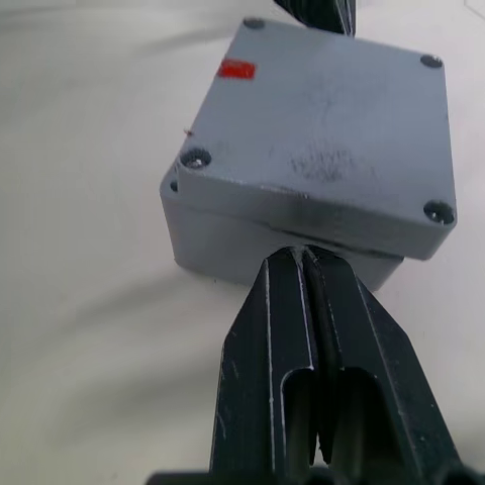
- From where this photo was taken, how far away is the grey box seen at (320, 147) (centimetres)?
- 10.1 cm
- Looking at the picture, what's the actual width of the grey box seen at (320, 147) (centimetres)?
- 6.8 cm
